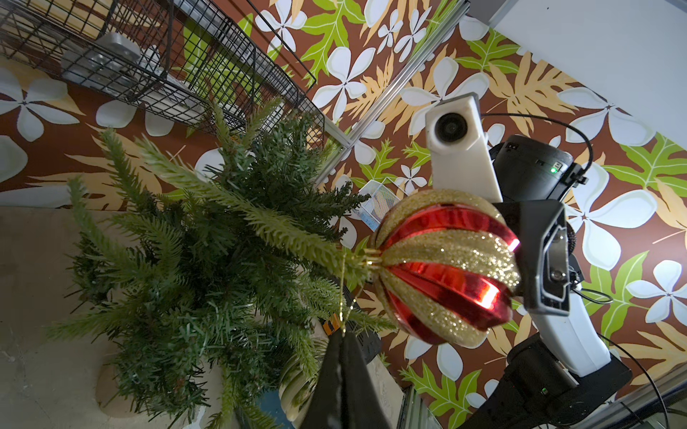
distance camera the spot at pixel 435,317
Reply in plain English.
It's roughly 4.0 inches from the lens.
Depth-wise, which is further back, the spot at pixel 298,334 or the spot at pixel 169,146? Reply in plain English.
The spot at pixel 169,146 is the more distant one.
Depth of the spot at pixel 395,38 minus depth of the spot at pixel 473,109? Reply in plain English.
The spot at pixel 395,38 sits 20.7 inches further back.
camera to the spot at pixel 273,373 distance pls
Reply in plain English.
9.4 inches from the camera.
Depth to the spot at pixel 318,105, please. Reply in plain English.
26.4 inches from the camera.
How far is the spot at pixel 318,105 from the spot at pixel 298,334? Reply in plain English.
It comes to 23.8 inches.
